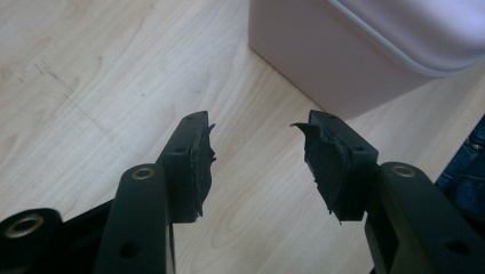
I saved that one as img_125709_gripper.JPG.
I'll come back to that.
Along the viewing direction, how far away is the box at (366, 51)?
15.6 cm.
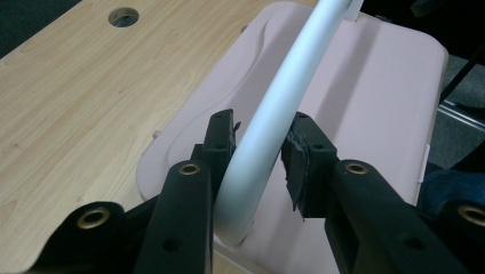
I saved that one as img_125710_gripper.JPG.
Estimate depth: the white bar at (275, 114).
9.3 cm.
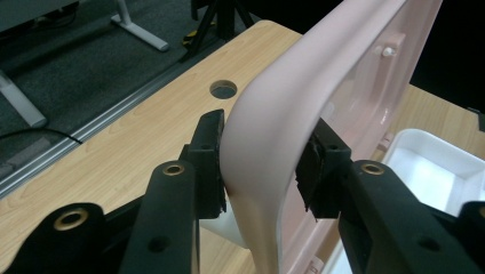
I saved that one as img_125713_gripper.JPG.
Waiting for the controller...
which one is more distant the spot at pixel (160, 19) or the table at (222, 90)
The spot at pixel (160, 19).
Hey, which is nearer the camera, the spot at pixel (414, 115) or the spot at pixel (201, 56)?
The spot at pixel (414, 115).
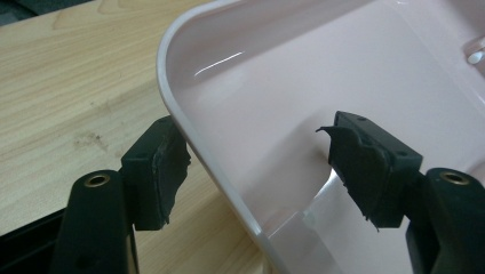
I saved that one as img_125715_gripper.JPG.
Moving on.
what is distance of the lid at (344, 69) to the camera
15.8 cm.
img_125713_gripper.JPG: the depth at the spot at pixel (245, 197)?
8.2 cm.
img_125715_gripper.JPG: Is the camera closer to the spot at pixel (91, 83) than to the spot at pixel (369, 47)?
No.
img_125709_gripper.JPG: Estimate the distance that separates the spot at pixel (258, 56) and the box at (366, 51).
13.6 cm.
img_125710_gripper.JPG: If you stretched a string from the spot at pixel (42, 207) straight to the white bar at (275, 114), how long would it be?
31.1 cm.
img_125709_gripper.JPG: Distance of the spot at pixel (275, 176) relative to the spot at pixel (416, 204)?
19.1 cm.
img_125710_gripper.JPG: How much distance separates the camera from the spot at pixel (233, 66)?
22.1 cm.
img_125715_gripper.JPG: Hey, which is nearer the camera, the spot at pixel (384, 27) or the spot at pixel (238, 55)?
The spot at pixel (238, 55).
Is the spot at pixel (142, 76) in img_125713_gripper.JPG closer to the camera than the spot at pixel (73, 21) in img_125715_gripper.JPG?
No.
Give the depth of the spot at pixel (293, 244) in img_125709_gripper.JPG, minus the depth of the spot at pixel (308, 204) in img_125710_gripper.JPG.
15.2 cm.
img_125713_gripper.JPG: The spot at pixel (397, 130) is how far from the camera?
41.3 cm.
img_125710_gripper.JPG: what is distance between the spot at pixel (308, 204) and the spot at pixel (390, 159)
14.1 cm.
